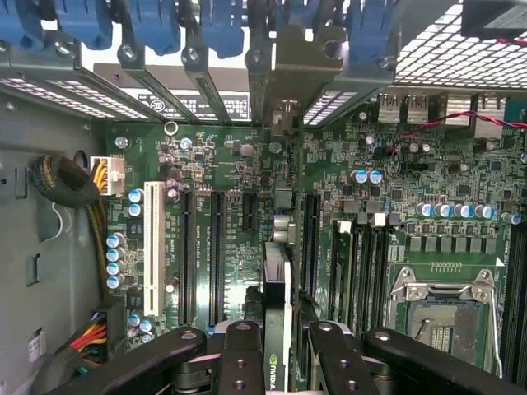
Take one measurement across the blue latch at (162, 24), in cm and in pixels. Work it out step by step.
Real size: about 1.3 cm
Edges: (133, 30), (178, 22)
Size in pixels = sqrt((178 - 133)^2 + (30 - 22)^2) = 46 px
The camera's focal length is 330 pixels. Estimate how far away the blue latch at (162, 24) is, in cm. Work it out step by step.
Distance from the camera = focal length * real size / size in pixels = 330 * 1.3 / 46 = 9.3 cm
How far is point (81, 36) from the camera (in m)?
0.09
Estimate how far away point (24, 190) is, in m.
0.15
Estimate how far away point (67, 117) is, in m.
0.18
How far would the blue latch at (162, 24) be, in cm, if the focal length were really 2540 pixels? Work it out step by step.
Distance from the camera = focal length * real size / size in pixels = 2540 * 1.3 / 46 = 71.8 cm
